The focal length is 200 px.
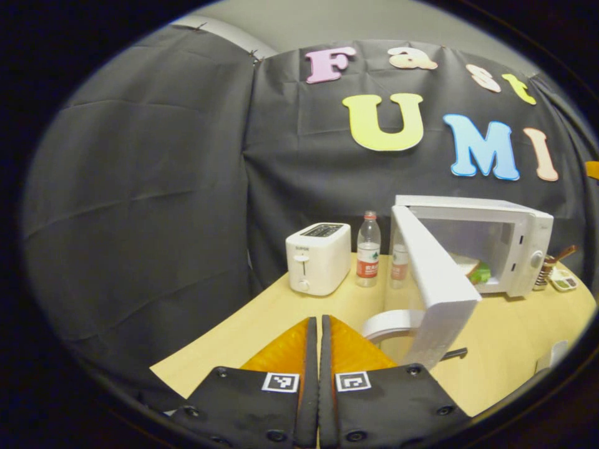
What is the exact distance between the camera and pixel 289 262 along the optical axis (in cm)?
52.7

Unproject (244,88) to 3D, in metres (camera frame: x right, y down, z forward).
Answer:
(-0.323, -0.838, 0.822)

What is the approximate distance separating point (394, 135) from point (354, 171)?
0.801 feet

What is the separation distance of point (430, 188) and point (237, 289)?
3.226 feet

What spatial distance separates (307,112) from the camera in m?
0.784

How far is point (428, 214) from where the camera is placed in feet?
1.193

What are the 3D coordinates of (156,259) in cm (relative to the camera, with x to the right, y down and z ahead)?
(-50.1, 13.0, 55.2)

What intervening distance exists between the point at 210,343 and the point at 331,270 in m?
0.366

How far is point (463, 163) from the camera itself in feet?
1.841

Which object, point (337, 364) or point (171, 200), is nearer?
point (337, 364)

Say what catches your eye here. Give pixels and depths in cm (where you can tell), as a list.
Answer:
- wooden table (293, 305): 48.3 cm
- white toaster (318, 259): 48.4 cm
- water bottle (367, 251)
- white microwave (518, 217)

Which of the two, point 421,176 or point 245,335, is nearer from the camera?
point 245,335

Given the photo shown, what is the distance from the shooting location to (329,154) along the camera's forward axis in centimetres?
77.3

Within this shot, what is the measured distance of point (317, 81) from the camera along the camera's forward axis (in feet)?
2.468

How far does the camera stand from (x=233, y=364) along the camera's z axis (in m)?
0.273

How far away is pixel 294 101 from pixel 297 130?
19.7cm

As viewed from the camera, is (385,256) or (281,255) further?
(281,255)

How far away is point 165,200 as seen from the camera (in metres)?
0.585
